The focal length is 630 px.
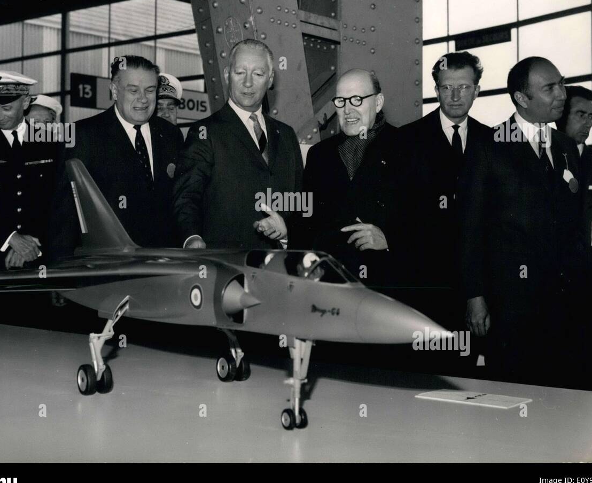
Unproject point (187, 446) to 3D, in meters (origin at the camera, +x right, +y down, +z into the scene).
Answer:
(-0.46, 0.86, 2.68)

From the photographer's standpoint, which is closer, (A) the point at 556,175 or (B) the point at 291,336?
(B) the point at 291,336

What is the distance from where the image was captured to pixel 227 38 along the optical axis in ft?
11.3

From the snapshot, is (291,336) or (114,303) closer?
(291,336)

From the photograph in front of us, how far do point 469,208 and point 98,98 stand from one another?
212 cm

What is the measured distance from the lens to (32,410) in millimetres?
3103

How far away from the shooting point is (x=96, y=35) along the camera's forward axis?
586cm

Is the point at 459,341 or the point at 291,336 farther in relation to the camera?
the point at 459,341

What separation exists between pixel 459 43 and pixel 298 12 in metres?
1.22

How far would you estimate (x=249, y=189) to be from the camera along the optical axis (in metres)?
3.08

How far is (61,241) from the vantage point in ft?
11.7

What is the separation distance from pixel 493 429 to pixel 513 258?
1039 mm

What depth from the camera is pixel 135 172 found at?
3331mm

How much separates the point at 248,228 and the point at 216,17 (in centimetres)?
124

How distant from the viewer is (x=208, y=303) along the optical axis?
2773mm

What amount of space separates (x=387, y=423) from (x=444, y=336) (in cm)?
72

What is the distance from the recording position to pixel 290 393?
3.04m

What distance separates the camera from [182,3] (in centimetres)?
646

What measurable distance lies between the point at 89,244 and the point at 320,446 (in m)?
1.69

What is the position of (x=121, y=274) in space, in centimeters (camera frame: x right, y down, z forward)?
(-86, 16, 310)

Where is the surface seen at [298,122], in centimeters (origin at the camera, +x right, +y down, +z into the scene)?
(1, -65, 344)
